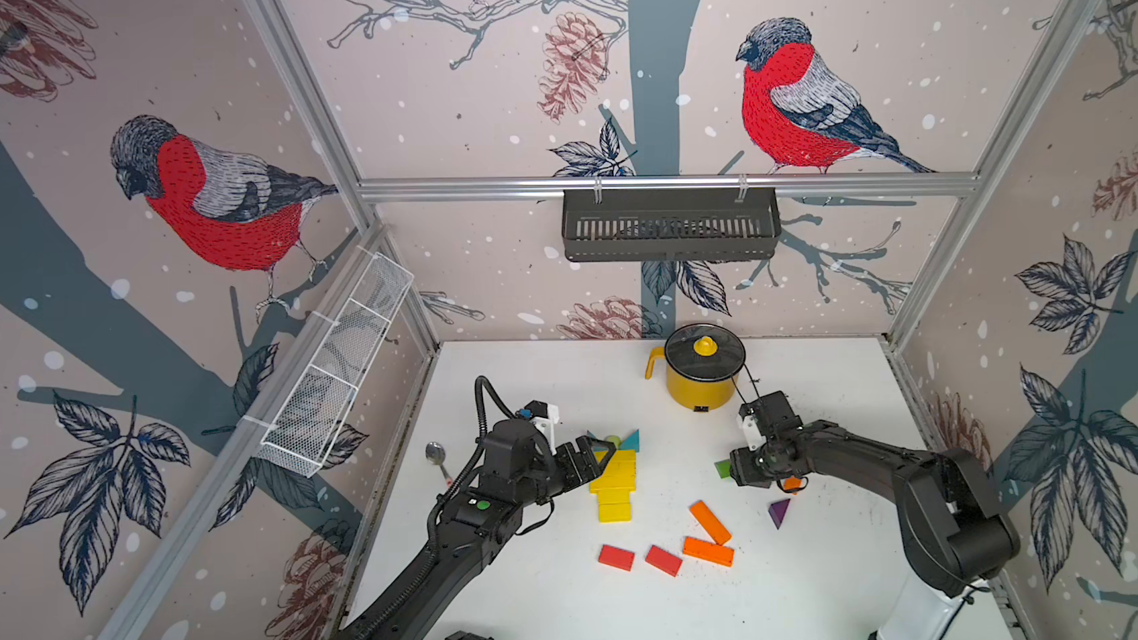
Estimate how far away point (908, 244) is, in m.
1.068
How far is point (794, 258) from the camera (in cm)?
109.4
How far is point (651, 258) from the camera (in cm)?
110.0
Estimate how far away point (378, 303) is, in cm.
106.3
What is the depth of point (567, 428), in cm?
105.7
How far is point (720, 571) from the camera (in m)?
0.869
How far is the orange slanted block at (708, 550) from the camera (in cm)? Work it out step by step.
Physical size ≈ 9.2 cm
Endpoints: (683, 543), (733, 558)
Size in pixels = √((733 - 683)² + (558 - 543)²) = 52 px
Focal length ≈ 490 px
Depth = focal length · physical size / size in pixels = 490 · 9.2 / 52 = 86.7 cm
